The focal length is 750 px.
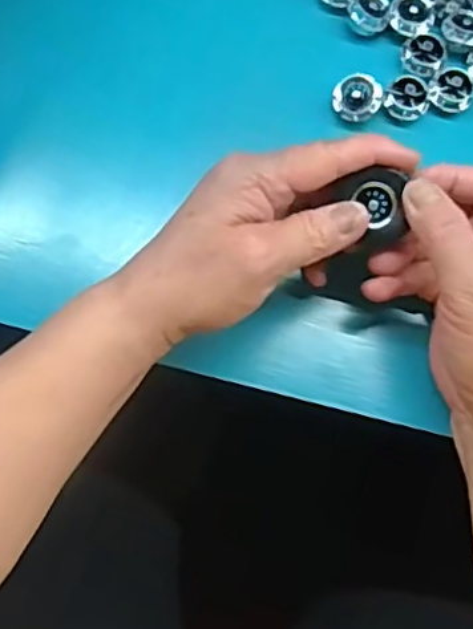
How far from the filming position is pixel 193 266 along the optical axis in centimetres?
32.0

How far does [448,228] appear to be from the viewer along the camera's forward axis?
323 mm

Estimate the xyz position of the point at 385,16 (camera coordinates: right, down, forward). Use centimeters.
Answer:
(8.5, -17.1, 42.5)

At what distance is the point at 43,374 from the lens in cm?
31.9

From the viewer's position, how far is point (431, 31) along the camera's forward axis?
0.424m

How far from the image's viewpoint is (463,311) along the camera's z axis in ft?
1.039

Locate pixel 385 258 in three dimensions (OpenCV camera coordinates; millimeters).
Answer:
(70, -27, 354)

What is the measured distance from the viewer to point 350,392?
0.380 m

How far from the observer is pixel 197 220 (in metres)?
0.324

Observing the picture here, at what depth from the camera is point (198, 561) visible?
1.862 ft

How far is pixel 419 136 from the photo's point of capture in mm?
416

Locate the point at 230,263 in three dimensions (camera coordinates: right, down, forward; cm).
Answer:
(-0.2, -2.2, 31.6)
